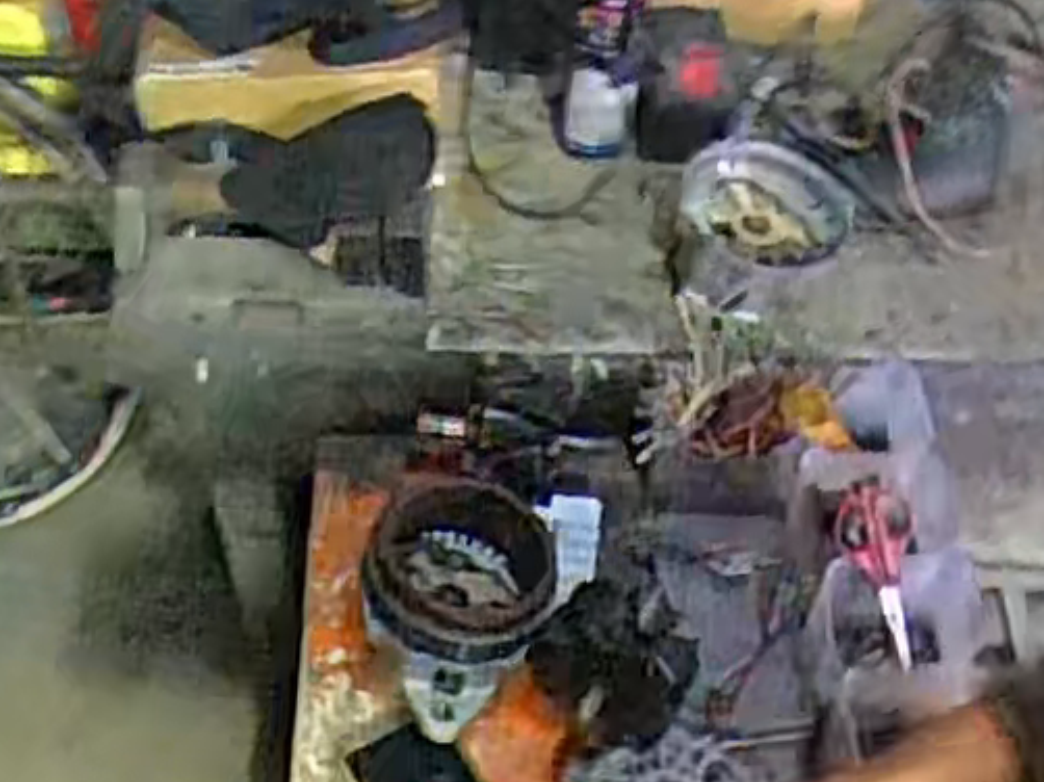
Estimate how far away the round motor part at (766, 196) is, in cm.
115.9
